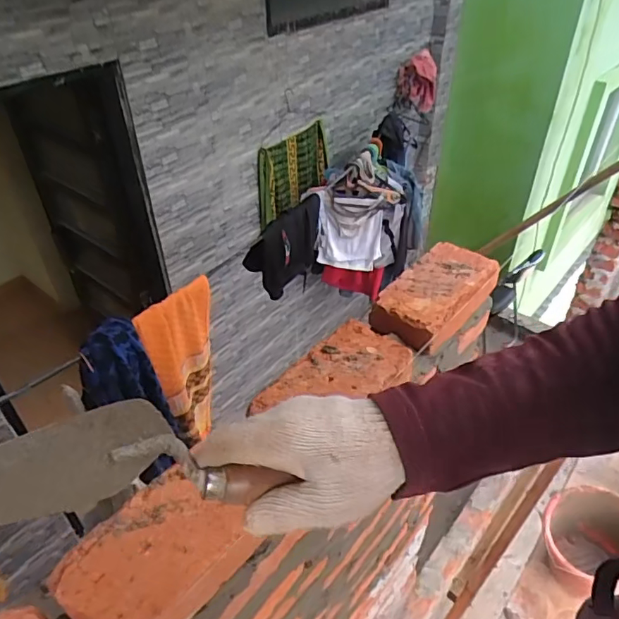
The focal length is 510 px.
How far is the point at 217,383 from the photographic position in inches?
109.58

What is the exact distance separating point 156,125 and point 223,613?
1.687m

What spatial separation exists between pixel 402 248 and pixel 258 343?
0.982 metres

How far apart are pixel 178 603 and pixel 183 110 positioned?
1763 millimetres

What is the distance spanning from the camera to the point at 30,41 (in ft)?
4.450

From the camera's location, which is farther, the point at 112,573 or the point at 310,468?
the point at 112,573

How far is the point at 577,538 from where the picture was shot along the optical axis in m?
1.289

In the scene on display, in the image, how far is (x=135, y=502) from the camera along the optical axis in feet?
1.532

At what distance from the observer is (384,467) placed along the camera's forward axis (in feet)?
1.029

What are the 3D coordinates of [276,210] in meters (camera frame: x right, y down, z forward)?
(-0.159, -0.471, 2.429)

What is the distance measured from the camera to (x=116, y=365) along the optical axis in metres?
0.954

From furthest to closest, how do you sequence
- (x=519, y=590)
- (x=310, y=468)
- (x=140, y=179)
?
1. (x=140, y=179)
2. (x=519, y=590)
3. (x=310, y=468)

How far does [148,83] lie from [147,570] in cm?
166.1

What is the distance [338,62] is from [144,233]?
121.3 cm

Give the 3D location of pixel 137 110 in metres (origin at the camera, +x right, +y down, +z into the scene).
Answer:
(-0.584, -0.677, 1.736)

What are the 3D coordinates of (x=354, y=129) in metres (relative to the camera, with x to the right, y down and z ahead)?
(0.235, -0.944, 2.674)

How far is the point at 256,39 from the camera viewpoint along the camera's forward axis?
1.964 metres

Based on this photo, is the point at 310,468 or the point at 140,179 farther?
the point at 140,179

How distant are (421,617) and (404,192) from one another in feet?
5.847

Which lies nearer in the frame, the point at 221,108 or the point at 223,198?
the point at 221,108

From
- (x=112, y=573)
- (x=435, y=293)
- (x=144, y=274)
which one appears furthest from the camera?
(x=144, y=274)

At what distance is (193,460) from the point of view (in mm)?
336

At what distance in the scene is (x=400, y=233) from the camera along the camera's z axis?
2.496m
